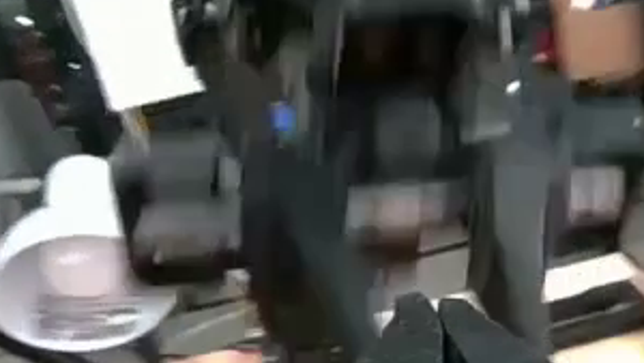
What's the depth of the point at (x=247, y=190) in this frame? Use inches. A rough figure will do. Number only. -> 9
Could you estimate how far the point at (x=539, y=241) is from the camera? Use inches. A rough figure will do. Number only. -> 8
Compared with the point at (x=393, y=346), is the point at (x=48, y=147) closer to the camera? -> No
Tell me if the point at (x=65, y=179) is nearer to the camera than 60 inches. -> Yes
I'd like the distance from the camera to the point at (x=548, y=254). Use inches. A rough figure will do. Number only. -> 9
